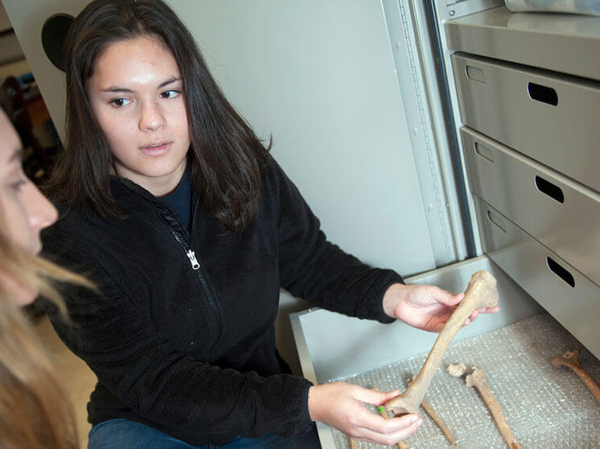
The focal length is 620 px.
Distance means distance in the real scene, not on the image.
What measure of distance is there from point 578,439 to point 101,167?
2.63 feet

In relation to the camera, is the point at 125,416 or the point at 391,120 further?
the point at 391,120

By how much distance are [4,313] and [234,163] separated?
0.55 m

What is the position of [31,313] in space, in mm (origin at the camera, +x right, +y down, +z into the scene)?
(-1044, 348, 2394)

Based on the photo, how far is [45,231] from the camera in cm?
88

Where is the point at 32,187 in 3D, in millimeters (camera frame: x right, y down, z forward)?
(-248, -34, 571)

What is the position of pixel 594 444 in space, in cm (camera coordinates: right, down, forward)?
(43, 32, 92)

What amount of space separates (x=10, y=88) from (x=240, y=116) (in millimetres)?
2023

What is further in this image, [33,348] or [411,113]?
[411,113]

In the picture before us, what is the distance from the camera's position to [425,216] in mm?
1272

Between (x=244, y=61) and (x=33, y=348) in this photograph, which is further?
(x=244, y=61)

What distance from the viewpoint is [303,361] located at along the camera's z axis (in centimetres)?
107

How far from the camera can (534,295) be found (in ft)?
3.59

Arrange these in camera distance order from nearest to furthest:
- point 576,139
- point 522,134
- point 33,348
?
point 33,348 < point 576,139 < point 522,134

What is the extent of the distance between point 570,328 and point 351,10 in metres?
0.64

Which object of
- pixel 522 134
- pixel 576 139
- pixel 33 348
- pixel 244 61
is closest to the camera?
pixel 33 348

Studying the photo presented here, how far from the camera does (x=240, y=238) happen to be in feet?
3.36

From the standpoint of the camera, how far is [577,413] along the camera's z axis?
0.98 m

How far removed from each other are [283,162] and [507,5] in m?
0.48

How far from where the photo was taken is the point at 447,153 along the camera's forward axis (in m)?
1.22

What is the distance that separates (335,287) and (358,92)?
362mm

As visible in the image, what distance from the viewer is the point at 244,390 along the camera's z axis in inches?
34.4

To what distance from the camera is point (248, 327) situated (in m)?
1.05
